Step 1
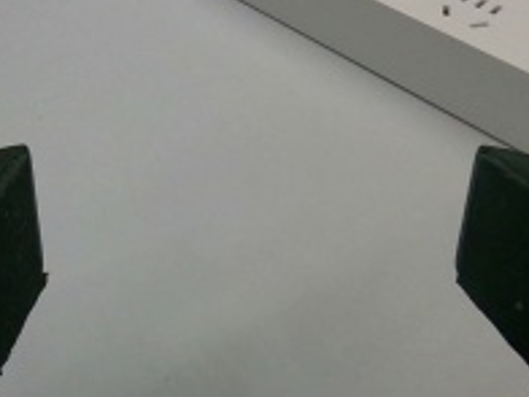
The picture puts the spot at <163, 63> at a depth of 250 mm.
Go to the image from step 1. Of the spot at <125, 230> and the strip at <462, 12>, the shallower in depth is the spot at <125, 230>.
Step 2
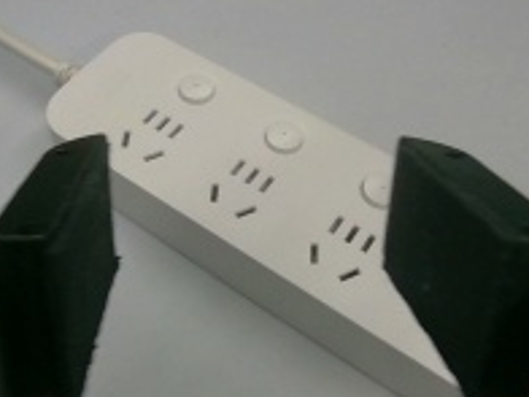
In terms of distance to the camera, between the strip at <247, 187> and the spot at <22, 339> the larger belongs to the strip at <247, 187>.
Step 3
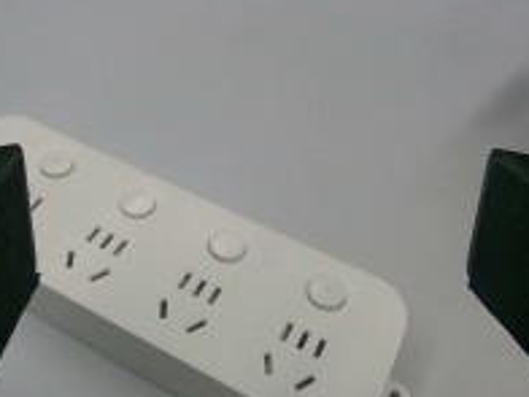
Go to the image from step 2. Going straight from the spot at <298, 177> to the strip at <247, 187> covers 20 mm.
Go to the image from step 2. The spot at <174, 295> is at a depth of 225 mm.
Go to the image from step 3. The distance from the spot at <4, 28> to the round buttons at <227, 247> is 237 mm.
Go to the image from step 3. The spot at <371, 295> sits 223 mm from the camera.
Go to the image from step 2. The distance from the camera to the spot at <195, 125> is 231 mm.
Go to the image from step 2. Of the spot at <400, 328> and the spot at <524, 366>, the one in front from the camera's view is the spot at <524, 366>.
